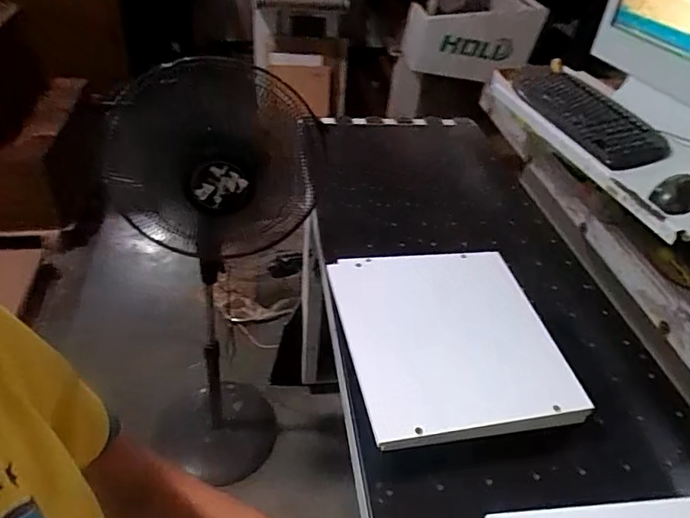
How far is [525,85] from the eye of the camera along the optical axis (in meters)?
1.30

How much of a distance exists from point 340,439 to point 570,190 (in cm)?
101.9

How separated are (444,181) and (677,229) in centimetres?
68.0

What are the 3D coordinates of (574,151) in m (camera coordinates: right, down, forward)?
(0.446, -0.209, 0.972)

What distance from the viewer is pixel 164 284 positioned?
2.12 meters

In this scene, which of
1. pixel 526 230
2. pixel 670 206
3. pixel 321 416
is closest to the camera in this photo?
pixel 670 206

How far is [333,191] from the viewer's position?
4.311 ft

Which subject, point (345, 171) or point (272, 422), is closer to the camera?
point (345, 171)

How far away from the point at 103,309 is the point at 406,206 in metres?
1.48

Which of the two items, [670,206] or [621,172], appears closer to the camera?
[670,206]

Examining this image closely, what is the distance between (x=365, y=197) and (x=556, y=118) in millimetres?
477

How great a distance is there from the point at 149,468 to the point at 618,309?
94.0cm

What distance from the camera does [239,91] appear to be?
1052 mm

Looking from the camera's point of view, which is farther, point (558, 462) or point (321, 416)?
point (321, 416)

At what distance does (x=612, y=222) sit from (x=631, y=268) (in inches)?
5.04

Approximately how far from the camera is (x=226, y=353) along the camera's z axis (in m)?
1.81

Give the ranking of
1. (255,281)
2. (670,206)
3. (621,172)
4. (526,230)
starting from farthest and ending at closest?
(255,281)
(526,230)
(621,172)
(670,206)

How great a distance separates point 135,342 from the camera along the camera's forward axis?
1.94m

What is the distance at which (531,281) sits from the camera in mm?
1097

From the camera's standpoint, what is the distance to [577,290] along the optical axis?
104.6cm

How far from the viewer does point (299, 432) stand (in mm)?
1662

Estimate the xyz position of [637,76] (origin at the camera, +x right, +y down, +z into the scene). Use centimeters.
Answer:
(67.8, -42.3, 116.0)

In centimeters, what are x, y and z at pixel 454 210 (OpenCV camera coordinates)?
(27.9, -12.3, 127.4)
